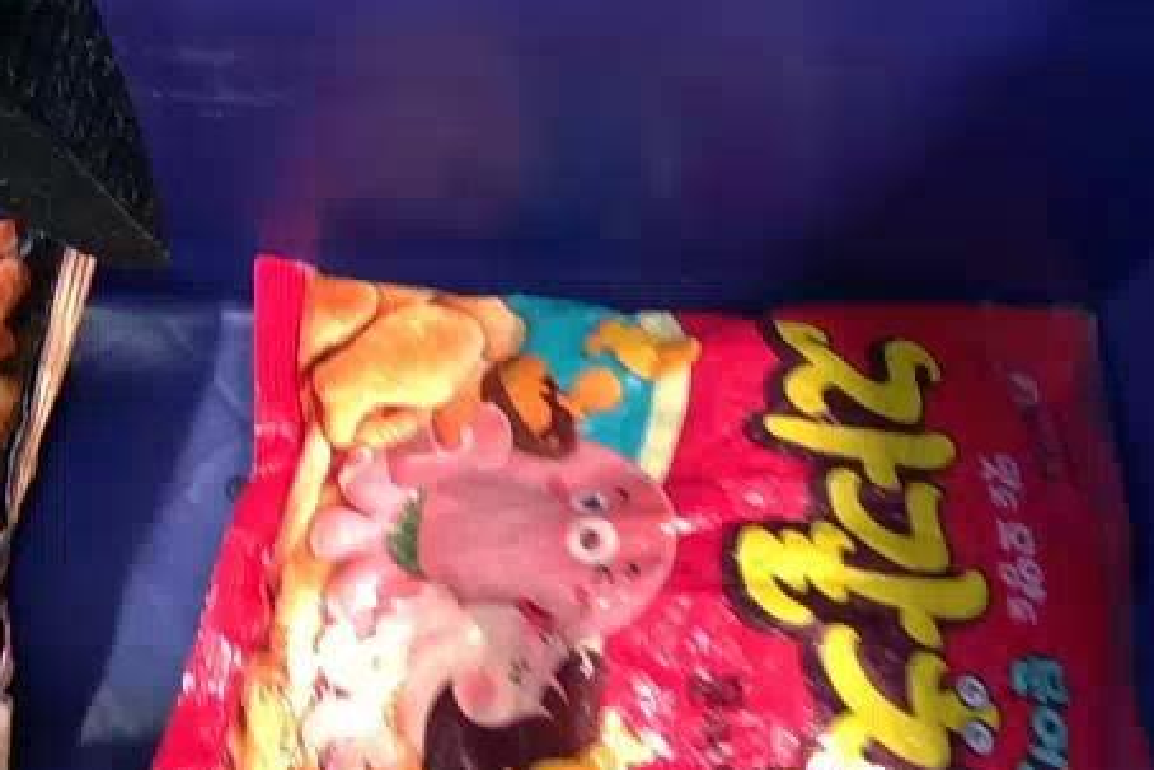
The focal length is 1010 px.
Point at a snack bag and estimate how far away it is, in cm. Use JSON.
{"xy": [596, 593], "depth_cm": 21.8}
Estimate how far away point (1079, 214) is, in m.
0.249
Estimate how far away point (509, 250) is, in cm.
27.0
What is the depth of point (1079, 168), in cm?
23.4
